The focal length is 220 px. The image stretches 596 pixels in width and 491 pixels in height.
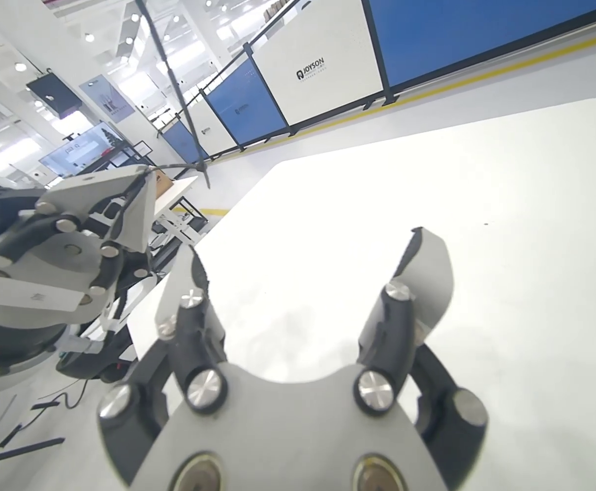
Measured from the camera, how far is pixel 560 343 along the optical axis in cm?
14.4

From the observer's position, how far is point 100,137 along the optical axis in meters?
3.337

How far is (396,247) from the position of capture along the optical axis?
0.860 ft

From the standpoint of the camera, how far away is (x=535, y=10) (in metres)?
1.175

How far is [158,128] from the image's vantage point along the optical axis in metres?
4.057

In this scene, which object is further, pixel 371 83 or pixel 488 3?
pixel 371 83

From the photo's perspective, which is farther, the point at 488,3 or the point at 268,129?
the point at 268,129

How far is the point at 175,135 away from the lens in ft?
13.356

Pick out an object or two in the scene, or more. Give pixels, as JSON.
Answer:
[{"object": "zip tie", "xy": [182, 104]}]

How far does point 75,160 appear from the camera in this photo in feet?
10.588

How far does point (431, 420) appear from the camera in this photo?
7.1 cm

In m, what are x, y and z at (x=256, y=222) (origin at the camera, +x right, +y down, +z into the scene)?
(-0.090, -0.053, 0.493)

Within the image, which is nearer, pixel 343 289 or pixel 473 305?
pixel 473 305

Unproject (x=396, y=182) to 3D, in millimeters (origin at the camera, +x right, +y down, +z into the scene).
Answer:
(157, -100, 332)

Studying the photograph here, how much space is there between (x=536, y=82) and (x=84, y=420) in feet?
11.098

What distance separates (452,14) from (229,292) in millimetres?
2293

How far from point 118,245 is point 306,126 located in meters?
3.055

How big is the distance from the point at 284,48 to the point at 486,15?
5.585 ft
